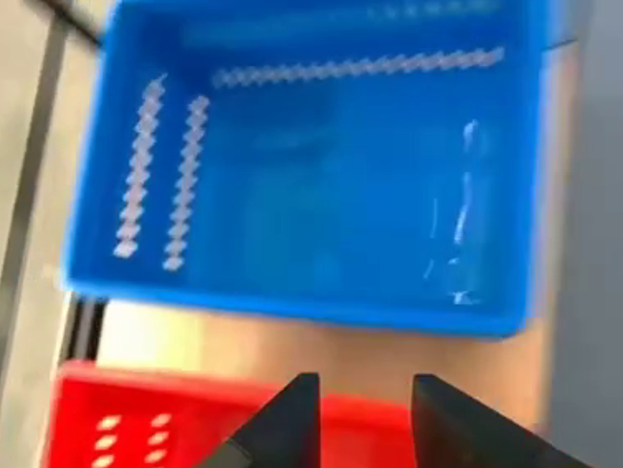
If you stood in front of the camera facing into its lens, which hand would be on the side of the orange basket seen at [139, 424]: left or right? right
If this photo were rotated a quarter turn clockwise, which part would the orange basket seen at [139, 424] end up in, top or bottom? top
